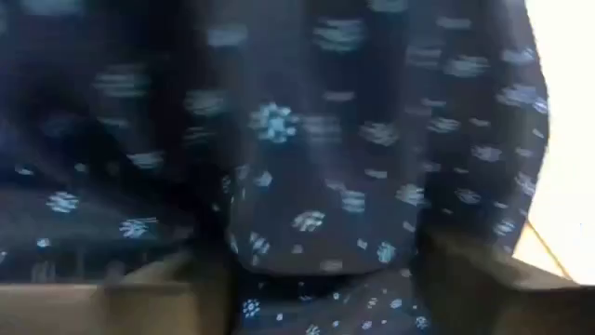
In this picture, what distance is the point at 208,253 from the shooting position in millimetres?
71

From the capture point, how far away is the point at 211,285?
6.8 cm

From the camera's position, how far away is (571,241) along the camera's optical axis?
0.19m

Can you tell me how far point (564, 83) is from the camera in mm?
308

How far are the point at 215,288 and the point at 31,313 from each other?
0.04m

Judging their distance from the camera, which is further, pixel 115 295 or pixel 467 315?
pixel 467 315

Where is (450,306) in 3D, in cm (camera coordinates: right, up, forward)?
(3.8, -3.5, 7.6)

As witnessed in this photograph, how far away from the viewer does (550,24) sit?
0.35m

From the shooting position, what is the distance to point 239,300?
8.8 cm

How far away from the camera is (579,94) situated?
0.962 ft

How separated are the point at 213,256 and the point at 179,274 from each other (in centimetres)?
1.1

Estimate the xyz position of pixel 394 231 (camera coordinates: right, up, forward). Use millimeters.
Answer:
(27, -17, 86)

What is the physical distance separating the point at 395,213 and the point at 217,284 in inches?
1.99

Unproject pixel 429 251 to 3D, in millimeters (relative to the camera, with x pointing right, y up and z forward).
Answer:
(37, -23, 85)

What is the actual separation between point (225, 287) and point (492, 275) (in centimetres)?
6.1

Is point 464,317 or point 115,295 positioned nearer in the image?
point 115,295

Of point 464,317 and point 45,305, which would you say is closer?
point 45,305

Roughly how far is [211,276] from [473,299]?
0.06 m

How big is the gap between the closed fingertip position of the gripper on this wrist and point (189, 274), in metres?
0.06

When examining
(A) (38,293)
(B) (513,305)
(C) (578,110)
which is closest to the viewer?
(A) (38,293)

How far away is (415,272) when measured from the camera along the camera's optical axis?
0.306 feet

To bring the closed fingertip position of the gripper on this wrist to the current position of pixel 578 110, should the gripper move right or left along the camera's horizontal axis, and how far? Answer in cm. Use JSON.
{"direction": "right", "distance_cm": 25.0}

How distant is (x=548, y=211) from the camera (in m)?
0.21

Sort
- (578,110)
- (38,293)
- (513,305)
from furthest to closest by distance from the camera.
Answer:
(578,110)
(513,305)
(38,293)

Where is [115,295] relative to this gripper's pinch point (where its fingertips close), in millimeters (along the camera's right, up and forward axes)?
(-34, 3, -71)

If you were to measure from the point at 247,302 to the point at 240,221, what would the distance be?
0.03m
